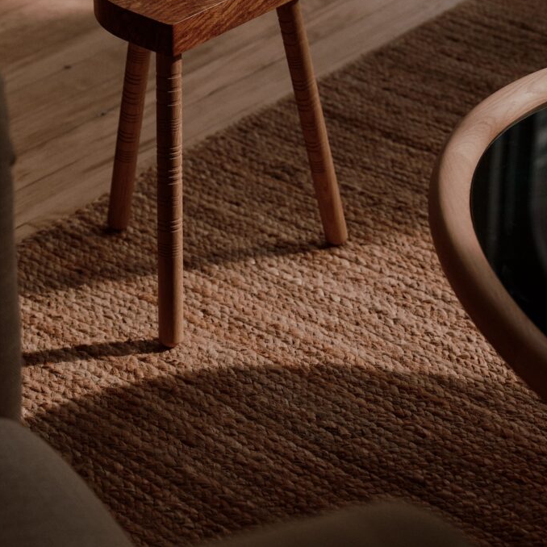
- Longest side of the stool leg @ [169, 198] — how long?
- 39 centimetres.
- How wide does the stool leg @ [169, 198] measure?
- 3 centimetres.
- How much is the distance from the wooden stool @ [188, 27] to the stool leg @ [169, 198]?
- 25 centimetres.
